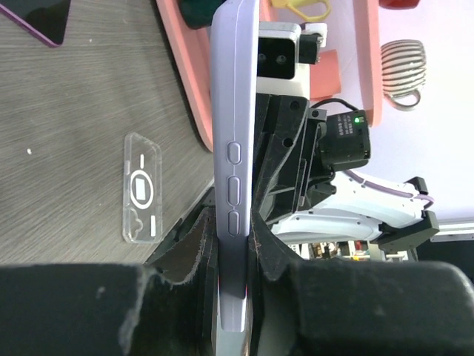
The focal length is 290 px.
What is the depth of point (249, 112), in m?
0.082
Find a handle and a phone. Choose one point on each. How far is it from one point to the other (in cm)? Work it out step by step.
Handle: pixel (404, 107), depth ≈ 52.2 cm
Phone: pixel (234, 30), depth ≈ 7.2 cm
Gap in the image plane ≈ 31.6 cm
Depth gap = 52.2 − 7.2 = 45.0 cm
Distance = √(gap in the image plane² + depth gap²) = √(31.6² + 45.0²) = 55.0 cm
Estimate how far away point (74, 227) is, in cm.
30.0
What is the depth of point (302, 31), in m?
0.244
